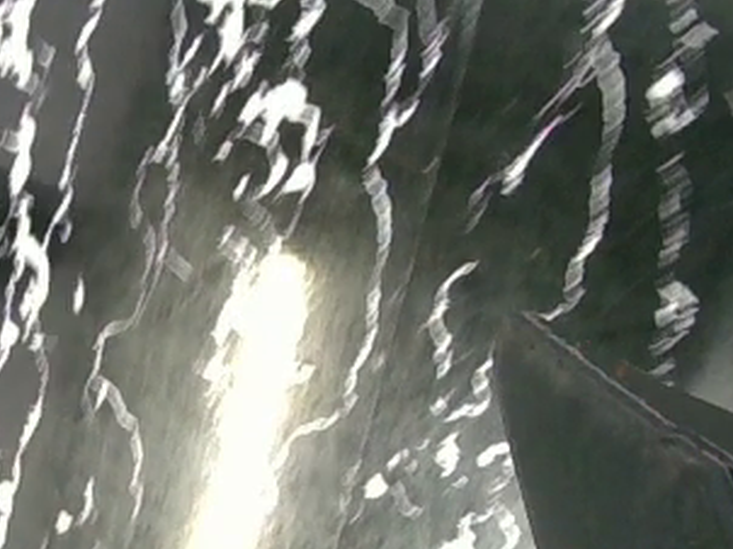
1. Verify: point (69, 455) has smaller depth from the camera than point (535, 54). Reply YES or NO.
NO
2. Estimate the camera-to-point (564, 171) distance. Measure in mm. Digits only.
339
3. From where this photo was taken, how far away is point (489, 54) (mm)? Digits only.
344
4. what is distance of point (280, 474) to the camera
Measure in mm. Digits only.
368
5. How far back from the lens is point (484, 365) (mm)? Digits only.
348
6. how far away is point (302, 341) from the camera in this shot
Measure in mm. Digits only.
364
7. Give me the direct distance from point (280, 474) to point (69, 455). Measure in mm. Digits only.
94
